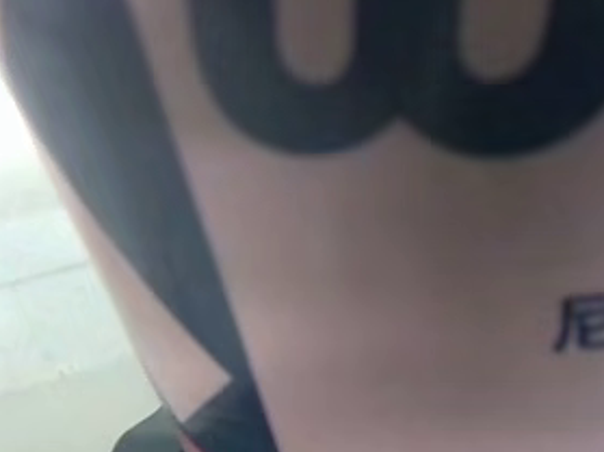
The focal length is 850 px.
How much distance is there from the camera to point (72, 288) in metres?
0.206

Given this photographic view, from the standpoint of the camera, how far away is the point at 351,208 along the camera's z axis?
4.3 cm

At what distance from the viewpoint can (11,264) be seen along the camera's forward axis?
216 millimetres

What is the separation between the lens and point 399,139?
4.0cm

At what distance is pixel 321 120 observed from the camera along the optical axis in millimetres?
41

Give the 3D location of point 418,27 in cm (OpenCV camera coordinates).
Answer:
(0.5, -0.9, 3.7)

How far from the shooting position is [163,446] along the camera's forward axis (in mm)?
69

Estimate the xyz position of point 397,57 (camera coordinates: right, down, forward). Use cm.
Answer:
(0.4, -0.7, 3.8)

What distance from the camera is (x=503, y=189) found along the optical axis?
0.132 ft

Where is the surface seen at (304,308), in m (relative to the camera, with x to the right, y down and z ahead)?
(0.000, 0.005, 0.048)

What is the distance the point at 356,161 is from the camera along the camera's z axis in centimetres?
4.1

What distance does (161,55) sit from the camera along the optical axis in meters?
0.042
